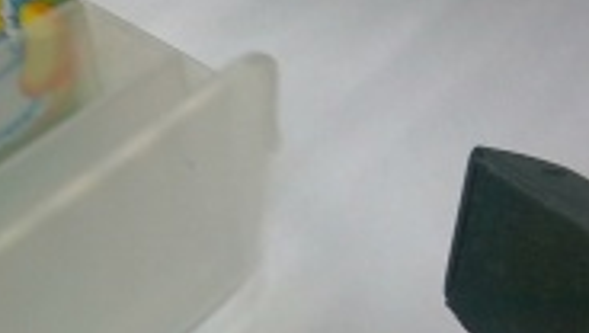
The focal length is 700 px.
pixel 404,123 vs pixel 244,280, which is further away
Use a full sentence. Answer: Of the pair pixel 404,123 and pixel 244,280, the one farther out is pixel 404,123.
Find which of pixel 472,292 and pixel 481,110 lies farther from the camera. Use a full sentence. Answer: Of the pair pixel 472,292 and pixel 481,110, the one farther out is pixel 481,110.
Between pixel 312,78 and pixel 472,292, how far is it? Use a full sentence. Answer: The straight-line distance between pixel 472,292 and pixel 312,78 is 19.1 centimeters.
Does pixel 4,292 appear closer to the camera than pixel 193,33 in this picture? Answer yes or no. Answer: yes
